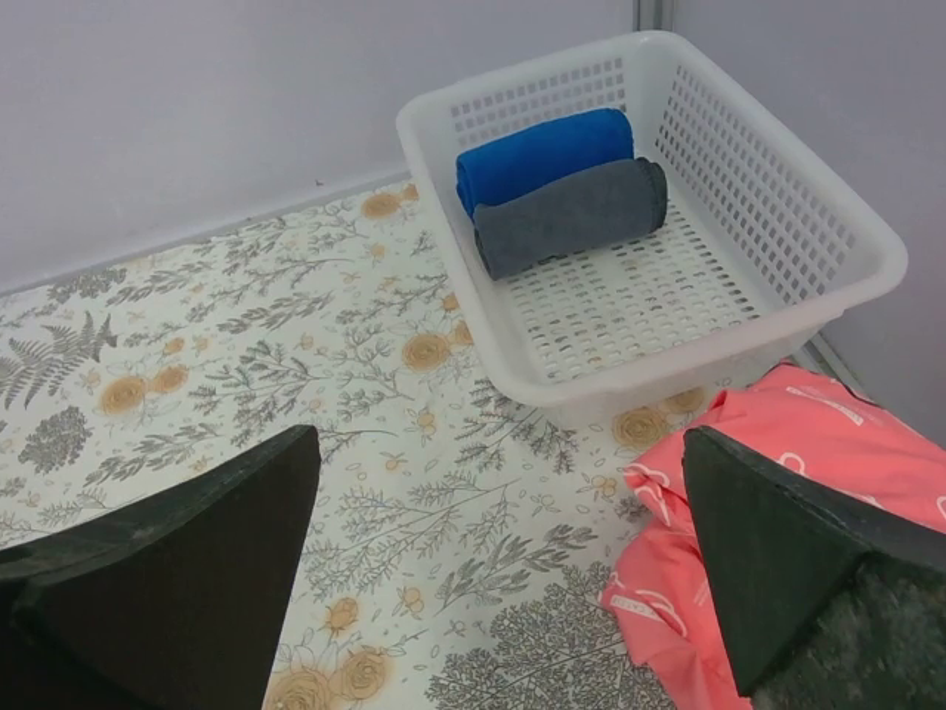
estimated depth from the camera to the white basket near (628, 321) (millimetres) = 508
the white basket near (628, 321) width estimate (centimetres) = 27
